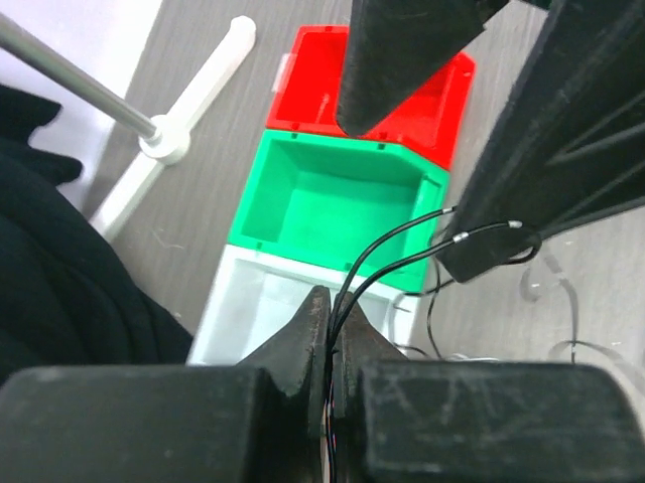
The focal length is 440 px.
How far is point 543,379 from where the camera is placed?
0.109ft

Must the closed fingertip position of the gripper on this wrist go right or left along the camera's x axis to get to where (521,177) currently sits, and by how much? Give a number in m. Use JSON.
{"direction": "right", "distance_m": 0.038}

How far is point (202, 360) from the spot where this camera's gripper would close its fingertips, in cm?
28.8

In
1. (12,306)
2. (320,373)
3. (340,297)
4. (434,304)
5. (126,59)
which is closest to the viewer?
(320,373)

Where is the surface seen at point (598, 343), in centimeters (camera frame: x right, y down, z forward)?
(23.4, 8.7, 36.0)

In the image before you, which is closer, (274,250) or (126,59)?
(274,250)

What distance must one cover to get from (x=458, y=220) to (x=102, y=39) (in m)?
0.670

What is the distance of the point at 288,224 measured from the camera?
48.5 centimetres

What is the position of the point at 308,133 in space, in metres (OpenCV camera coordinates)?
(-0.013, -0.103, 0.417)

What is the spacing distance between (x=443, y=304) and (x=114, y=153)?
0.484 metres

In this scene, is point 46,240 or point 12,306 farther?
point 46,240

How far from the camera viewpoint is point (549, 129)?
8.0cm

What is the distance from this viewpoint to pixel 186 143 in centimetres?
56.0

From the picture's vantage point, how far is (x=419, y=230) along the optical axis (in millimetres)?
395

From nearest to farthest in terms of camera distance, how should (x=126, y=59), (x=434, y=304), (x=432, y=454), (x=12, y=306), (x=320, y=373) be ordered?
(x=432, y=454) → (x=320, y=373) → (x=12, y=306) → (x=434, y=304) → (x=126, y=59)

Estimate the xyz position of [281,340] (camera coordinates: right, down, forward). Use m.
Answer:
(-0.009, 0.022, 0.096)

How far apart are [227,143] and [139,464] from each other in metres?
0.544

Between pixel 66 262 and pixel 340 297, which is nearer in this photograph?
pixel 340 297

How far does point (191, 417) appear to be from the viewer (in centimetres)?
3.2

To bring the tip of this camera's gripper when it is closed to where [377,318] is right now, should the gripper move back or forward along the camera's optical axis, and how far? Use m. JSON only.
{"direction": "forward", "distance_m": 0.249}

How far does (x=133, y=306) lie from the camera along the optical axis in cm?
48.1

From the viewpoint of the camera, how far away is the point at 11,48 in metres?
0.352

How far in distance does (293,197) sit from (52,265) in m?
0.247

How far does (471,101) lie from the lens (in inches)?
17.83

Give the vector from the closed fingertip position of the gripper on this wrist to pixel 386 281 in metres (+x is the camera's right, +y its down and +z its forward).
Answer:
(0.053, 0.016, 0.226)

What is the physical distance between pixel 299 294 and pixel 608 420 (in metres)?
0.435

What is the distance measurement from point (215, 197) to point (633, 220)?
43.6 cm
